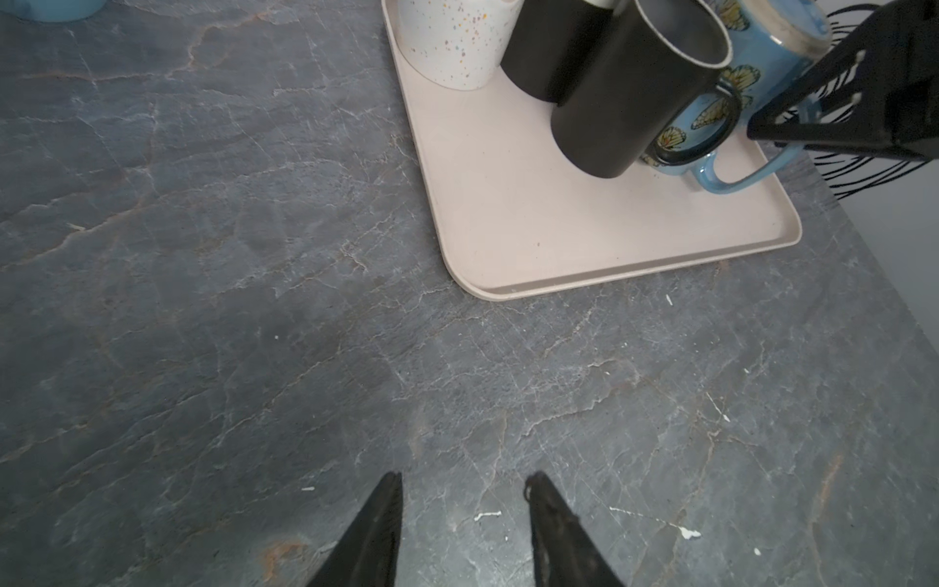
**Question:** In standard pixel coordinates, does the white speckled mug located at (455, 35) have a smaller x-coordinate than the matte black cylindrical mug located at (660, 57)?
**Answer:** yes

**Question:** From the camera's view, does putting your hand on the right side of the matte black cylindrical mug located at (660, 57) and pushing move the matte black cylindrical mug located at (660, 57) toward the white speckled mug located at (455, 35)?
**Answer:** yes

